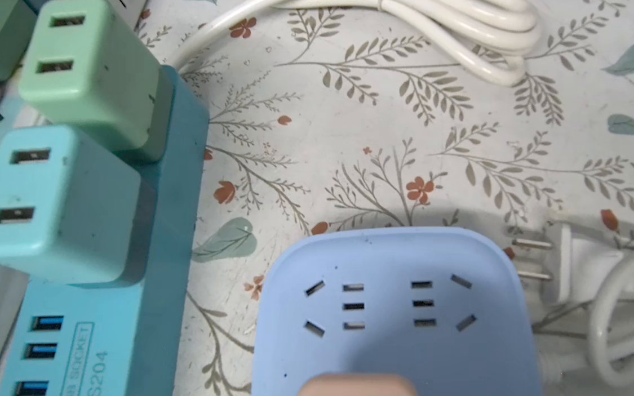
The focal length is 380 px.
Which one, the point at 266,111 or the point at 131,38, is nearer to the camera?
the point at 131,38

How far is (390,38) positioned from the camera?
0.712 feet

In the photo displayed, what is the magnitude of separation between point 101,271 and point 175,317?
0.045 meters

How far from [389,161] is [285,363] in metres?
0.102

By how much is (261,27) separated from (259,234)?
122 mm

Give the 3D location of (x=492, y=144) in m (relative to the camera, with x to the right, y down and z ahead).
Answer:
(0.087, -0.025, 0.181)

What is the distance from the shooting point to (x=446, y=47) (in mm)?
186

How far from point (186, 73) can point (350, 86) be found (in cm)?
9.5

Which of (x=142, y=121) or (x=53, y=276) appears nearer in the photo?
(x=53, y=276)

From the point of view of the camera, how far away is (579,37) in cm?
19.5

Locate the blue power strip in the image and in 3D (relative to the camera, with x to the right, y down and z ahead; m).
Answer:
(142,360), at (-0.065, 0.058, 0.149)

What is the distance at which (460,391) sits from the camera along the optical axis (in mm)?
113

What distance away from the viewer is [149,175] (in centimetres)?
16.9

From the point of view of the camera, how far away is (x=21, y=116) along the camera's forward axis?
0.198 metres

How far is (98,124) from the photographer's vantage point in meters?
0.146

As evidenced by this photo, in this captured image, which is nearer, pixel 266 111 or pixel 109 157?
pixel 109 157

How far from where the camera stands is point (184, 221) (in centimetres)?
18.4

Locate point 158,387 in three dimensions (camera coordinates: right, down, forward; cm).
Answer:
(-6.2, 7.1, 15.6)
